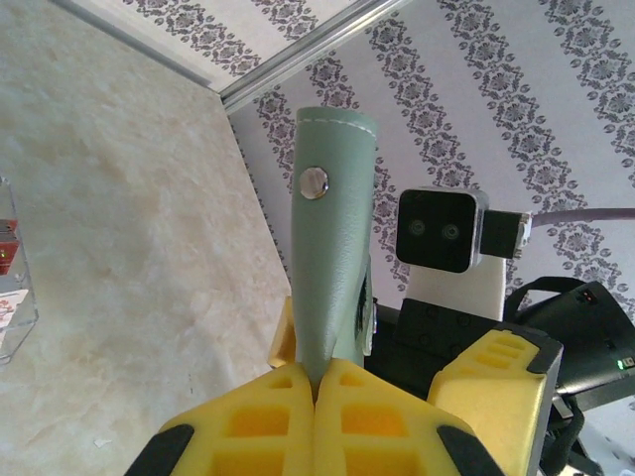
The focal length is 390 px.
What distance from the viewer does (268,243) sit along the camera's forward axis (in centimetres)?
72.1

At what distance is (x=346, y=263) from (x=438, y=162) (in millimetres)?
680

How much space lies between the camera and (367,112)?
75.4 centimetres

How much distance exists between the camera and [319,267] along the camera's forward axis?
0.081 m

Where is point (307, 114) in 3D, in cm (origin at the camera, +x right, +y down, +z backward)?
(-0.1, -2.6, -8.0)

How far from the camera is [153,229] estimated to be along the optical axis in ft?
1.531

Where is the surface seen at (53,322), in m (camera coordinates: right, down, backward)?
(-0.213, 0.067, -0.319)

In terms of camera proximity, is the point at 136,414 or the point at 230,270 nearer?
the point at 136,414

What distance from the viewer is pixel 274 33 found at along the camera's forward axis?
723 mm

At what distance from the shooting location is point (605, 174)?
0.611 meters

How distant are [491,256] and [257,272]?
0.487 meters

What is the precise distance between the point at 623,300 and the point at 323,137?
0.729 meters

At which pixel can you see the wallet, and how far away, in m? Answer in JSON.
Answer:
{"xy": [332, 248], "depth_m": 0.081}

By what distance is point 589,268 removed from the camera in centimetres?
62.2

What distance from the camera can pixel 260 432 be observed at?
0.237 feet

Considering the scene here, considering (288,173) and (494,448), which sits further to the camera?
(288,173)

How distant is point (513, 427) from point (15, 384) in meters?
0.322

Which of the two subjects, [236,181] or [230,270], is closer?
[230,270]
